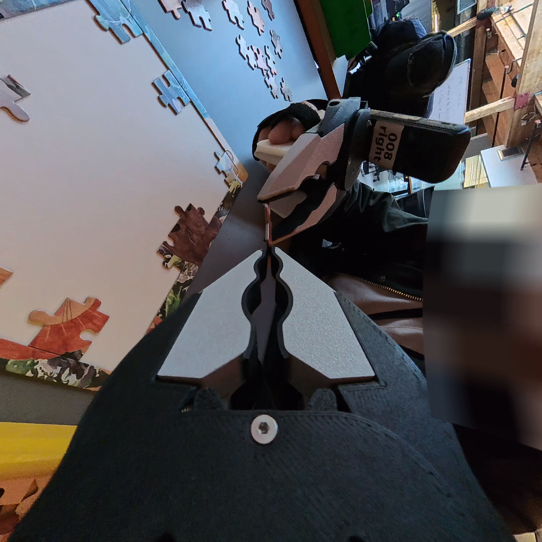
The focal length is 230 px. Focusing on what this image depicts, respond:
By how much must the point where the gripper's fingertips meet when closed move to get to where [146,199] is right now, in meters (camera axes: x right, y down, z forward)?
(-0.114, -0.051, 0.056)

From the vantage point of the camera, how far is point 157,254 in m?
0.214

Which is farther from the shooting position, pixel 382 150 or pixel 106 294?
pixel 382 150

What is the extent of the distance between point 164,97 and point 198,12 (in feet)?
0.490

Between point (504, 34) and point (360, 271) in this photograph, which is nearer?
point (360, 271)

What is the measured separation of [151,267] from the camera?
209 millimetres

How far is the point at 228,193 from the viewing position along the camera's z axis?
0.301m

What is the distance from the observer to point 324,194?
210 mm

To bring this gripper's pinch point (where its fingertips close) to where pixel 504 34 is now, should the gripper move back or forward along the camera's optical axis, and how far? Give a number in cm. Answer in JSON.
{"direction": "forward", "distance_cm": 452.9}

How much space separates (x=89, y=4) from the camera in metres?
0.184

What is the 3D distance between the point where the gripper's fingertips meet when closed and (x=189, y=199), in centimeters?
14.6

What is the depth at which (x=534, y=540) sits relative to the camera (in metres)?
2.274

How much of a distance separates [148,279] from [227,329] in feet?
0.520

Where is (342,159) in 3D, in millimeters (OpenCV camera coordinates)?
(67, -104, 213)

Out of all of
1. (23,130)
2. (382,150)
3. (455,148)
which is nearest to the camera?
(23,130)

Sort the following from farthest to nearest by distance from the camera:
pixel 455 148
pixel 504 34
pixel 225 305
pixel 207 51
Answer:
1. pixel 504 34
2. pixel 207 51
3. pixel 455 148
4. pixel 225 305

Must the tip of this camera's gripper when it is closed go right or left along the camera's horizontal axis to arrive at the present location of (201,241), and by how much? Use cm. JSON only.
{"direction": "left", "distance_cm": 7.8}

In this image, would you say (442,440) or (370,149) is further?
(370,149)

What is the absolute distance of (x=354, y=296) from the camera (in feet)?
1.446

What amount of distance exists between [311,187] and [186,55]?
8.67 inches

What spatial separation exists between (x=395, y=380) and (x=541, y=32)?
7.584 m

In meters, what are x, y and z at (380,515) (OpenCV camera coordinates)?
(0.019, 0.042, 0.039)

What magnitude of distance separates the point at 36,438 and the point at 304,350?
17.4cm

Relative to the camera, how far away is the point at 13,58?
5.76 inches

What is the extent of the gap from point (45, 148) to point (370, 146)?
0.902ft

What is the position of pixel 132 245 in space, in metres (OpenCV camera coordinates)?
(-0.120, -0.022, 0.196)

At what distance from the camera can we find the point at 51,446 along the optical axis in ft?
0.436
